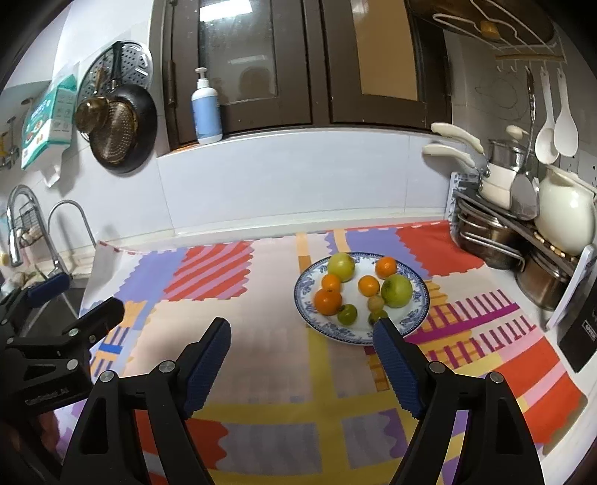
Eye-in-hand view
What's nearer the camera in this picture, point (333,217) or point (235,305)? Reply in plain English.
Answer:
Point (235,305), it seems.
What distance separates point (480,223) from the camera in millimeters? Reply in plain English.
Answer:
That's 369 millimetres.
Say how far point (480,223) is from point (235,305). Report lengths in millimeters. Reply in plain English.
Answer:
About 503 millimetres apart.
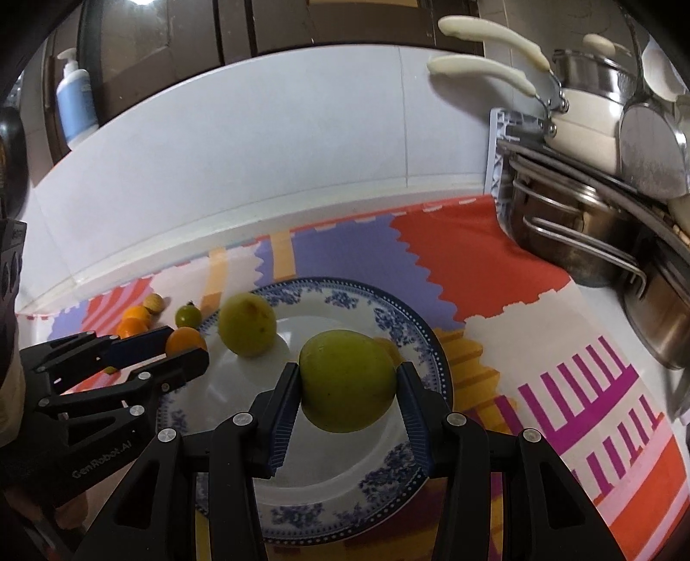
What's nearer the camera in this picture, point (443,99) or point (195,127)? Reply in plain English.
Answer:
Point (195,127), it seems.
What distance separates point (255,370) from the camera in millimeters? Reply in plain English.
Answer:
That's 191 millimetres.
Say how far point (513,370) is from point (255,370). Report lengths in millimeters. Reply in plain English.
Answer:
About 197 millimetres apart.
